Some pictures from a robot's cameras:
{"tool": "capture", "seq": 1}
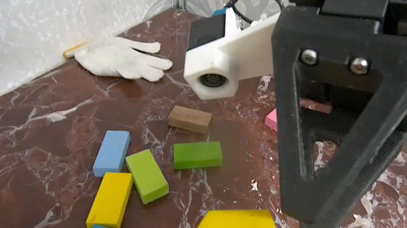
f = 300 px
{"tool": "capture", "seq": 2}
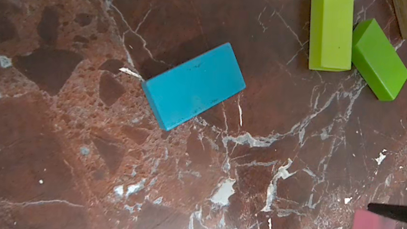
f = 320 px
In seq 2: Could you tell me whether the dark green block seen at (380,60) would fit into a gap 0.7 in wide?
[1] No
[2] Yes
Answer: [1] No
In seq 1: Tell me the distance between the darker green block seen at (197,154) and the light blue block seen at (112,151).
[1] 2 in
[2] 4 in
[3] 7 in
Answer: [2] 4 in
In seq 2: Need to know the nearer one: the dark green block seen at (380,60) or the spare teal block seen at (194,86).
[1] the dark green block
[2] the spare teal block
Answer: [2] the spare teal block
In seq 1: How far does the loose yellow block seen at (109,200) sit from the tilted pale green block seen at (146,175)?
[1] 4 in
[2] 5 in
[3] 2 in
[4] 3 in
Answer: [3] 2 in
